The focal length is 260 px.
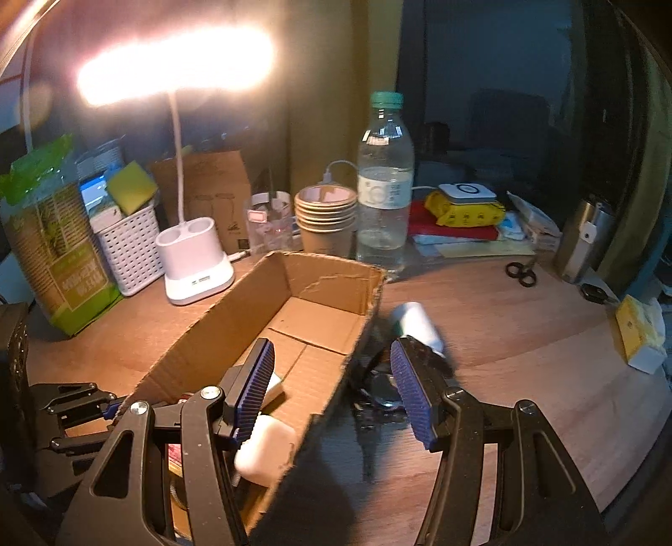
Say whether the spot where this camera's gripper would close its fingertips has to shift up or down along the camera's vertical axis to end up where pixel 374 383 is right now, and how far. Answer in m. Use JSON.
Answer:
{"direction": "down", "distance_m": 0.060}

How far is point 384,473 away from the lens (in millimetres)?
158

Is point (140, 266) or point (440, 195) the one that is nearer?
point (140, 266)

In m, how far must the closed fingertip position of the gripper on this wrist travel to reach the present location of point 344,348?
0.127

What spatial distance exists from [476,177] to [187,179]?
0.624 m

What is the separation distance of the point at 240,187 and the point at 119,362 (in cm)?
28.4

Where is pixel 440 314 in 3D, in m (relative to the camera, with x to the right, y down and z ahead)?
(0.132, 0.048, 0.294)

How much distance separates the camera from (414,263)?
0.377m

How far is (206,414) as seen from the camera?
65 mm

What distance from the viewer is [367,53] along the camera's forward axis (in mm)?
284

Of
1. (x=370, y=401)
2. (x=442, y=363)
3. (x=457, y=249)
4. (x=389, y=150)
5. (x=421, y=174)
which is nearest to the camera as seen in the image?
(x=442, y=363)

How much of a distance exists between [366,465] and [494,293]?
284 mm

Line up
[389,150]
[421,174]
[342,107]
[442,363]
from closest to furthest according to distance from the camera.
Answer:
[442,363] < [389,150] < [342,107] < [421,174]

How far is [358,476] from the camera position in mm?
156

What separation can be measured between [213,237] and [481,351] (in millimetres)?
373

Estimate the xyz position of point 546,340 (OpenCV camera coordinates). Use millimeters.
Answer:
(274, 85, 240)

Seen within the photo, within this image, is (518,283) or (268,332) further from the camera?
(518,283)

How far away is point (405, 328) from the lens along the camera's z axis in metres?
0.233

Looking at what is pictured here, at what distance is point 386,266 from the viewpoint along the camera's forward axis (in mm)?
332

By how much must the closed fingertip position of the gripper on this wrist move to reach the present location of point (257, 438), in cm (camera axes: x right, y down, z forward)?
(-5.2, 7.4, 1.5)

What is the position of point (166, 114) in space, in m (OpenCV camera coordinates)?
(-0.304, -0.294, 0.331)

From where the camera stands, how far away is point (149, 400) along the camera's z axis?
14.9cm

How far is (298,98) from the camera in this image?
352mm

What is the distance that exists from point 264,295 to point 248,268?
0.114m

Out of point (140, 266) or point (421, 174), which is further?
point (421, 174)

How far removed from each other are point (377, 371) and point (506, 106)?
691 mm

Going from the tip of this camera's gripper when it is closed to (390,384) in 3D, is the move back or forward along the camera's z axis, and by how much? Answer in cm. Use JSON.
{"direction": "forward", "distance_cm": 8.6}
